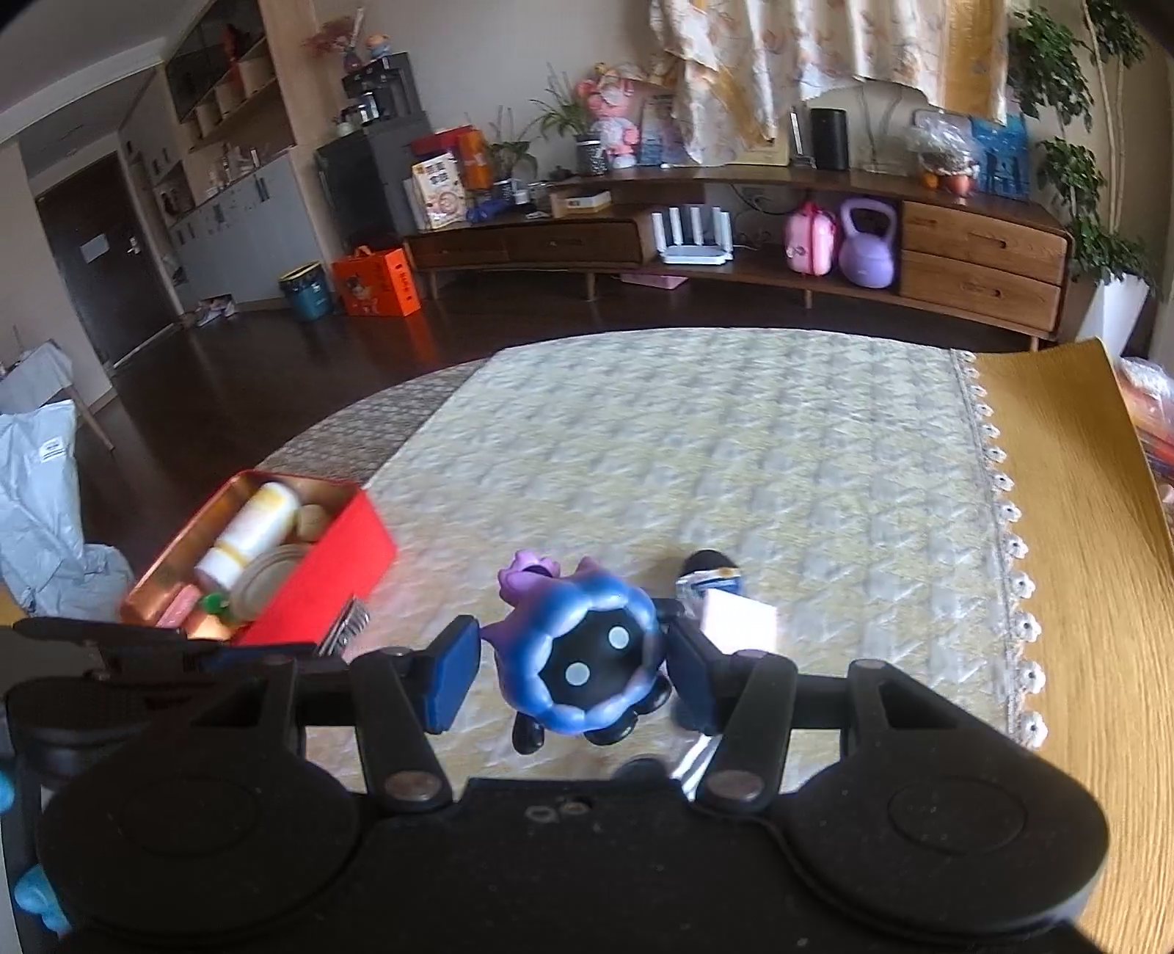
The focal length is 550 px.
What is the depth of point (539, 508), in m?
0.411
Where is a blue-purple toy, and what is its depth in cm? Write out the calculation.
Pixel: (580, 643)
Opposite edges: (497, 666), (656, 622)
Span in pixels = √((656 - 497)² + (666 - 622)²) = 165 px
Actual span ≈ 4.1 cm
Depth = focal length · actual span / span in pixels = 550 · 4.1 / 165 = 13.7 cm
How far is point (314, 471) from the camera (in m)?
0.530
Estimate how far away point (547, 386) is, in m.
0.547
